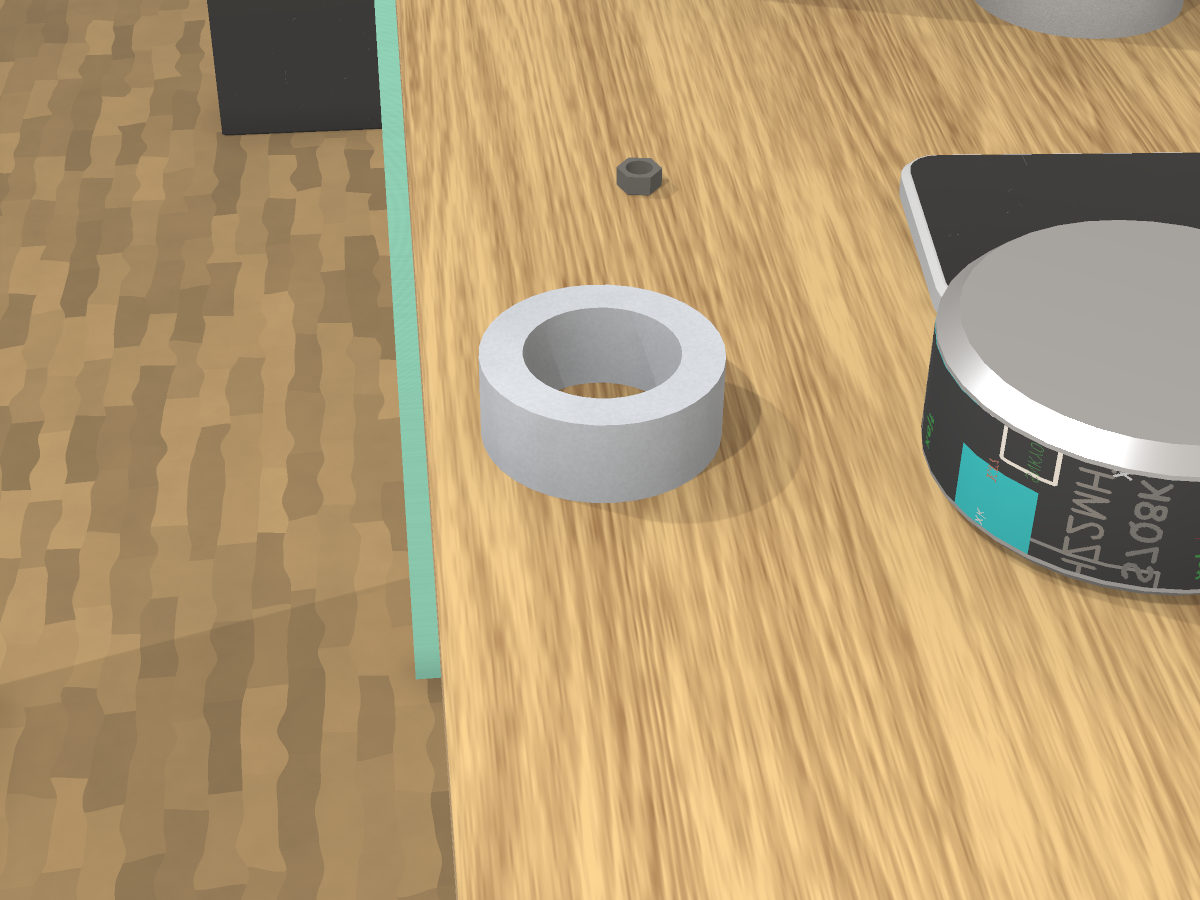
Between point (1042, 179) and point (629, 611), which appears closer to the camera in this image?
point (629, 611)

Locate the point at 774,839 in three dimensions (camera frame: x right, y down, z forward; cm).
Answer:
(2.8, 6.3, 33.1)

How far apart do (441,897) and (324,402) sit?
645mm

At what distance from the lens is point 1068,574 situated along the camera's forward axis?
37.8cm

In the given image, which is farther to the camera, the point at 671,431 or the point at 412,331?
the point at 412,331

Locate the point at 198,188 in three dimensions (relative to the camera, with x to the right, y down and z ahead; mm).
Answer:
(-463, -301, 2347)

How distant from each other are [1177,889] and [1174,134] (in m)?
0.255

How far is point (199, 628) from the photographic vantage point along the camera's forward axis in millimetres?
1753

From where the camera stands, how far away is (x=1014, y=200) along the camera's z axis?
1.568 ft

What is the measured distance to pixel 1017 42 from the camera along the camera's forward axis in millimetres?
563

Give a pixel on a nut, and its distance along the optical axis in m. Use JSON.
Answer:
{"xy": [639, 176], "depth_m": 0.491}

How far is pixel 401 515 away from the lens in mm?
1878

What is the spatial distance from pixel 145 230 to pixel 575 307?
193.1 cm

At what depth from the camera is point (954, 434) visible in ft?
1.267

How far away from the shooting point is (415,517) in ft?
5.250

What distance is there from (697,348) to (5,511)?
157.5cm

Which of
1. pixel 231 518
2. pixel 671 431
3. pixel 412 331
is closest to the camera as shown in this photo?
pixel 671 431

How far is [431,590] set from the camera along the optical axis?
1.648 m
